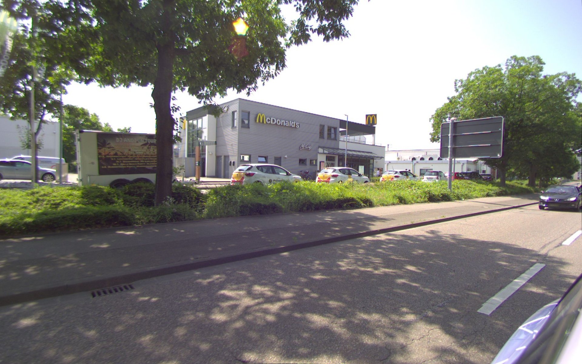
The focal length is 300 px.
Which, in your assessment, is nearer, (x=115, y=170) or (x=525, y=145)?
(x=115, y=170)

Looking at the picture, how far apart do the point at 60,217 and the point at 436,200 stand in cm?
1729

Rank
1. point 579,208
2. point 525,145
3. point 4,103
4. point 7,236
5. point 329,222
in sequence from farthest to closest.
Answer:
point 525,145
point 4,103
point 579,208
point 329,222
point 7,236

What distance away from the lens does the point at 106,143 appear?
10.5m

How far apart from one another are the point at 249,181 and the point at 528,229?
34.0 feet

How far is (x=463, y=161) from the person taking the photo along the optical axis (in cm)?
5842

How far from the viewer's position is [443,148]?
66.6 feet

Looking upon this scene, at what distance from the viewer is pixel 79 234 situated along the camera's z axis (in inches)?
241

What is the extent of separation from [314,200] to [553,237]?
6920 mm

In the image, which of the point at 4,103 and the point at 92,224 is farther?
the point at 4,103

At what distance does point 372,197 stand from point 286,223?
7.09 metres

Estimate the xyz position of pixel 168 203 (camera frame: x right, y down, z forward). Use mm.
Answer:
(-3442, 695, 8732)

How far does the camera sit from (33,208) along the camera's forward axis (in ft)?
22.9

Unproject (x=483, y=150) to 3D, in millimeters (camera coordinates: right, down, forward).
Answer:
(12039, -1663, 18402)

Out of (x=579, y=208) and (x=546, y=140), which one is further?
(x=546, y=140)

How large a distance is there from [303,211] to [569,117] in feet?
95.1

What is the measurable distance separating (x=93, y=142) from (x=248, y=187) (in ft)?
18.1

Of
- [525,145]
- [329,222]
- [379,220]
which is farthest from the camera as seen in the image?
[525,145]

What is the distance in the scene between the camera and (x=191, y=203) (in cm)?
884

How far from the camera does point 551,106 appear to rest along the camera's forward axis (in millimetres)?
26885

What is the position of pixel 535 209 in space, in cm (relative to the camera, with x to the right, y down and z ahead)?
(1310, 158, 1584)

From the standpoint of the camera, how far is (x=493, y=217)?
40.4 ft

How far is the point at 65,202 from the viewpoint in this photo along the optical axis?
7514 millimetres
